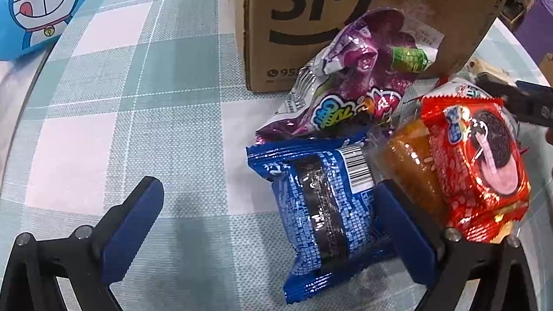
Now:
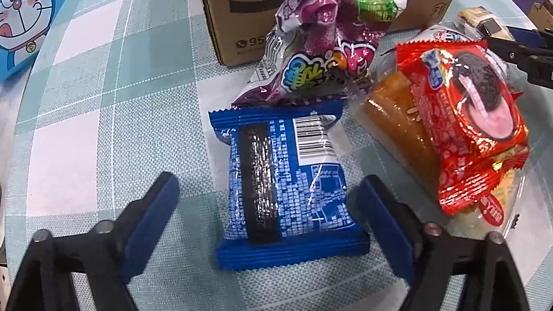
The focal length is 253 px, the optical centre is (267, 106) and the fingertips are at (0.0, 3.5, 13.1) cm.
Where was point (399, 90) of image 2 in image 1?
[418, 139]
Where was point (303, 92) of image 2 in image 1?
[329, 131]
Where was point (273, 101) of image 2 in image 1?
[299, 135]
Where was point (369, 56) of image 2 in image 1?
[394, 103]
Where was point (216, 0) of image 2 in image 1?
[258, 28]
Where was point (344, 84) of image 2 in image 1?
[366, 127]
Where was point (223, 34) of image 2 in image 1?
[257, 61]
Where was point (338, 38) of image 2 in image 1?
[370, 84]
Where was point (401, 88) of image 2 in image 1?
[419, 137]
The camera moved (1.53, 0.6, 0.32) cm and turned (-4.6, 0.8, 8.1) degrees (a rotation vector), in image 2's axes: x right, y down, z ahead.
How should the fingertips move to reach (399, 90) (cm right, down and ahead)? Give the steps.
In image 1: (418, 139)
Lens distortion: too large to triangulate
Depth by eye ≈ 13.9 cm
Right of the camera ≈ 8.1 cm
Down from the camera ≈ -1.0 cm
From the fingertips = (right, down, depth) − fingertips = (8.1, -1.0, 13.9) − (0.0, 3.5, 13.1) = (8.1, -4.5, 0.8) cm
Would the fingertips close on that exact spot? no
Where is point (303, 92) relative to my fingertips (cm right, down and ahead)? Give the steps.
In image 1: (329, 131)
Lens distortion: small
Corrected for the turn = (329, 131) rotated by (4.6, -0.8, -8.1) degrees = (327, 102)
Disparity in x = 327 − 303 = 24 px
Pixels from centre = 327 − 267 = 60 px
Depth = (focal length × move right − pixels from centre × move ahead) / disparity = (253 × 1.53 − 60 × 0.32) / 24 = (387.09 − 19.2) / 24 = 367.89 / 24 = 15.3 cm
Right of the camera = (x − centre x) × depth / focal length = (303 − 267) × 15.3 / 253 = 2.2 cm
Down from the camera = (y − centre y) × depth / focal length = (92 − 106) × 15.3 / 253 = -0.8 cm
From the fingertips = (right, down, depth) − fingertips = (2.2, -0.8, 15.3) − (0.0, 3.5, 13.1) = (2.2, -4.3, 2.2) cm
Would the fingertips close on that exact spot? no
